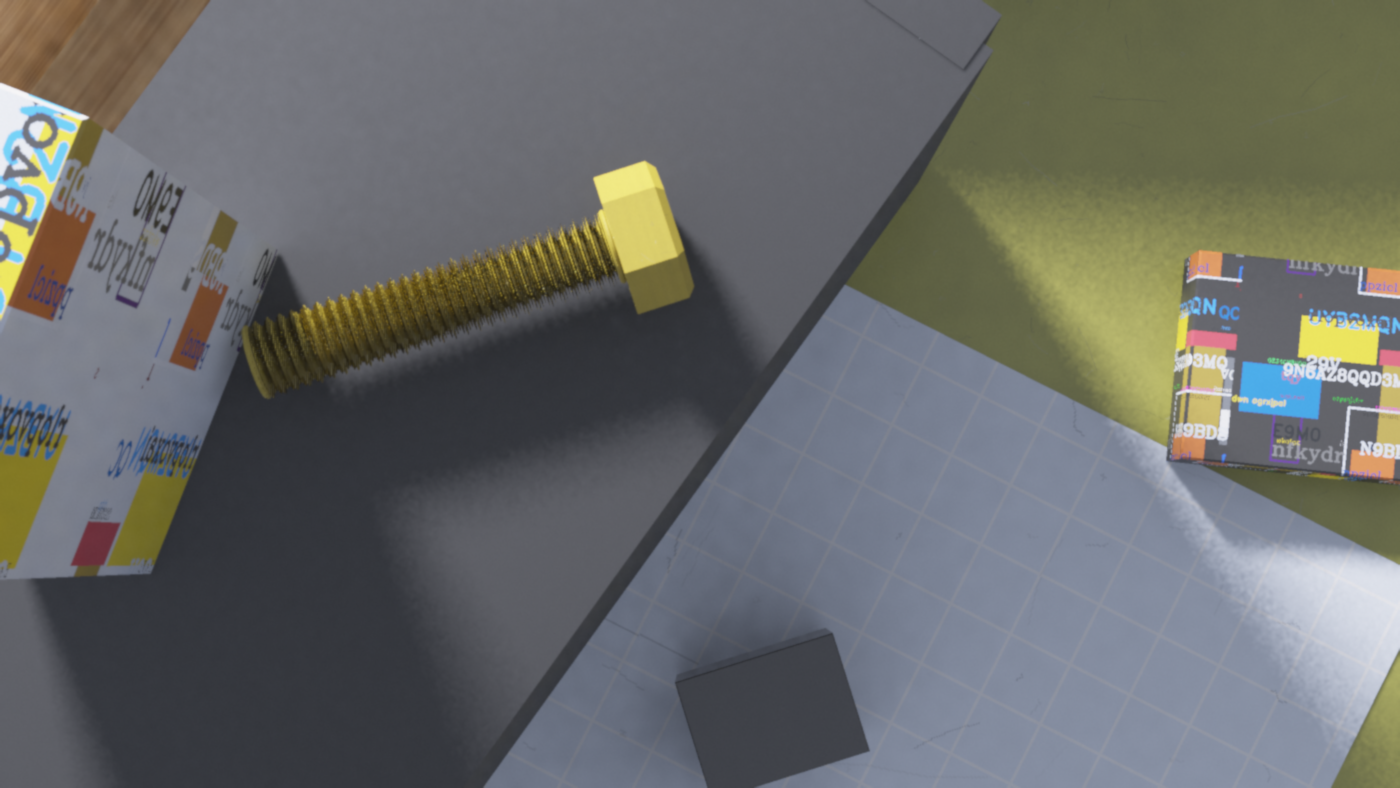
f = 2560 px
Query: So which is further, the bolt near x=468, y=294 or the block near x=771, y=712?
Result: block
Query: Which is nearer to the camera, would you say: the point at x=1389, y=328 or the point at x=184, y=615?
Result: point at x=184, y=615
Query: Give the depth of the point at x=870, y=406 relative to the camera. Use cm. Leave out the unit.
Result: 88.9
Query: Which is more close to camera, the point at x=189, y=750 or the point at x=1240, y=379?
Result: point at x=189, y=750
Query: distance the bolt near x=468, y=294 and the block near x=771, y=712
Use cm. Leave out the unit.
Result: 24.8
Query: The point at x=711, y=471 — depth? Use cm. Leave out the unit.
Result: 88.8
